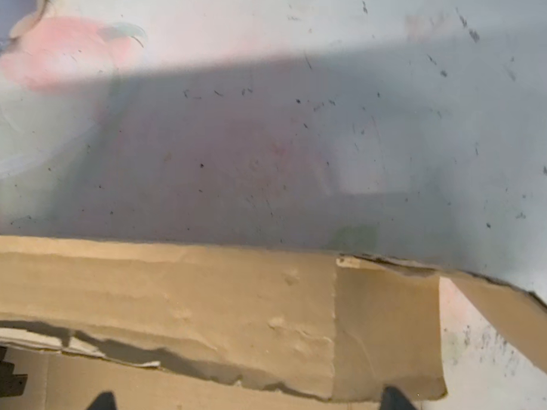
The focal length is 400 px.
Prompt: Is the point at (169, 42) nearer the camera than the low wall at (94, 301), or is it the reverse?
Response: The point at (169, 42) and the low wall at (94, 301) differ in depth, and the closer of them is the low wall at (94, 301).

Prompt: Which one is more distant from the lens: the point at (378, 16) or the point at (131, 265)?
Response: Of the point at (378, 16) and the point at (131, 265), the one with the larger depth is the point at (378, 16).

Prompt: Judge whether the point at (482, 198) lies more than 700 millimeters away from the camera. (Y/N)
Response: N

Prompt: hey which is further back, the point at (295, 404) or the point at (25, 162)
Response: Of the point at (295, 404) and the point at (25, 162), the one with the larger depth is the point at (25, 162).

